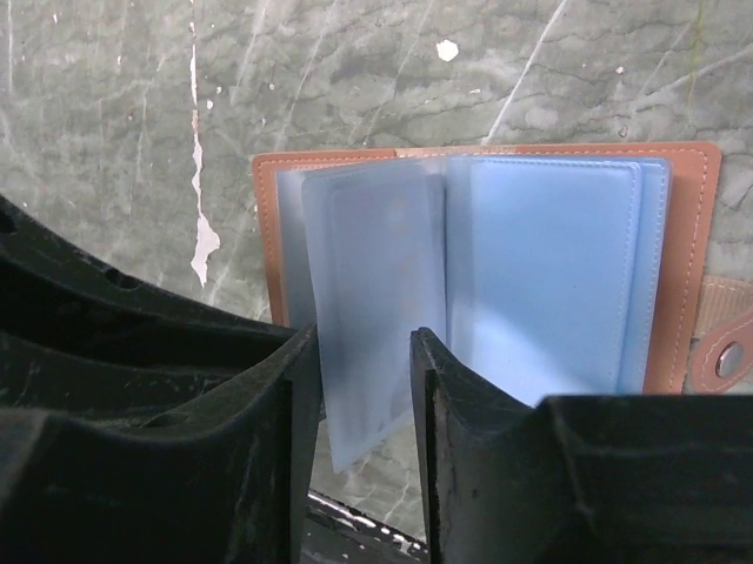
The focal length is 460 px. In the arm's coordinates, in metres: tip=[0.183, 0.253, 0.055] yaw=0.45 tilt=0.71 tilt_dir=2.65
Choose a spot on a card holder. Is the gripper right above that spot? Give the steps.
Card holder: pixel (540, 270)
Where the gripper would land: (384, 324)
Error right in the picture ≈ 0.045 m
Error up in the picture ≈ 0.019 m
Picture right, in the arm's axes = (cos(yaw), sin(yaw)) = (cos(0.45), sin(0.45)) = (0.900, 0.435)
Picture up, in the arm's axes = (-sin(yaw), cos(yaw)) = (-0.435, 0.900)
Move = error right × picture right + error up × picture up = 0.045 × (0.900, 0.435) + 0.019 × (-0.435, 0.900) = (0.032, 0.037) m
Goal = tip + move = (0.183, 0.253) + (0.032, 0.037) = (0.215, 0.290) m
Distance to move = √(0.032² + 0.037²) = 0.049 m
Lined up (within 0.02 m)? 0.049 ≥ 0.02, so no
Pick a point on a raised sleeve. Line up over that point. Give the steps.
Raised sleeve: pixel (377, 282)
Where the gripper would land: (384, 324)
Error right in the picture ≈ -0.002 m
Error up in the picture ≈ 0.013 m
Picture right, in the arm's axes = (cos(yaw), sin(yaw)) = (cos(0.45), sin(0.45)) = (0.900, 0.435)
Picture up, in the arm's axes = (-sin(yaw), cos(yaw)) = (-0.435, 0.900)
Move = error right × picture right + error up × picture up = -0.002 × (0.900, 0.435) + 0.013 × (-0.435, 0.900) = (-0.007, 0.011) m
Goal = tip + move = (0.183, 0.253) + (-0.007, 0.011) = (0.176, 0.264) m
Distance to move = √((-0.007)² + 0.011²) = 0.013 m
Lined up already (within 0.02 m)? 0.013 < 0.02, so yes
